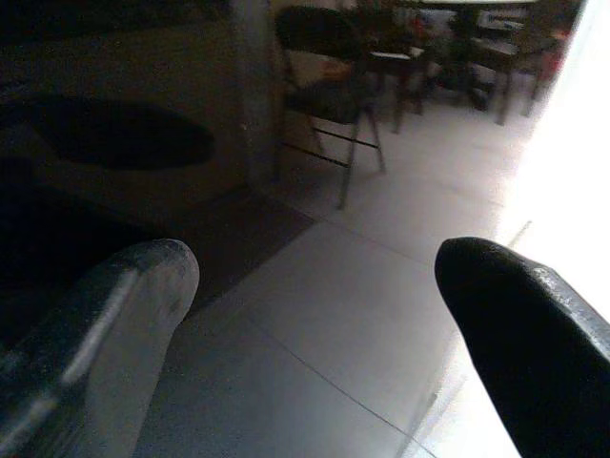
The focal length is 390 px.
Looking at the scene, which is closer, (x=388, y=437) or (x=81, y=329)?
(x=81, y=329)

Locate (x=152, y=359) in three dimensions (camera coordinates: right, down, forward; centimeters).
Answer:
(-3.1, 2.7, 7.7)

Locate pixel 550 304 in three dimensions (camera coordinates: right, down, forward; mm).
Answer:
(42, 14, 67)

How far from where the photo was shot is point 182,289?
0.095 metres

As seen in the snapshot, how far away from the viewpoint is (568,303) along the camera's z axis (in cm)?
6.5

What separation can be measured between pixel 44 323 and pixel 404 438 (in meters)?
0.967

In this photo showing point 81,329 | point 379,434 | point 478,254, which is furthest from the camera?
point 379,434

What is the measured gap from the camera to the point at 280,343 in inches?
35.58

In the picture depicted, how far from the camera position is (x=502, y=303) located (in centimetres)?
7.9

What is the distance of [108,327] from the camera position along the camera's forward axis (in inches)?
2.42

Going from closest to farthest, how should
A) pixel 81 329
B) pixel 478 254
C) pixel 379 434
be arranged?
pixel 81 329 < pixel 478 254 < pixel 379 434

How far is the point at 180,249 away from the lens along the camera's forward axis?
0.095 metres

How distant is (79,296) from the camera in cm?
6.6

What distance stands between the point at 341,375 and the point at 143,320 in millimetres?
845

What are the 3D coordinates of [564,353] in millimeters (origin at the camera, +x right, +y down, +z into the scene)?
(43, 21, 64)

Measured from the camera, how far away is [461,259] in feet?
0.305

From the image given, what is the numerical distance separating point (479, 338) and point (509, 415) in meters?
0.016

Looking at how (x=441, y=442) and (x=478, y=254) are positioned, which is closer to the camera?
(x=478, y=254)

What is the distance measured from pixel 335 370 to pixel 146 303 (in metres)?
0.847

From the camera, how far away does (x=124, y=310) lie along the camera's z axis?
0.066 meters

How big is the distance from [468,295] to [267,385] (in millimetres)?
844

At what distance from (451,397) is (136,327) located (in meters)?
1.017

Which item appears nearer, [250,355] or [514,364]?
[514,364]
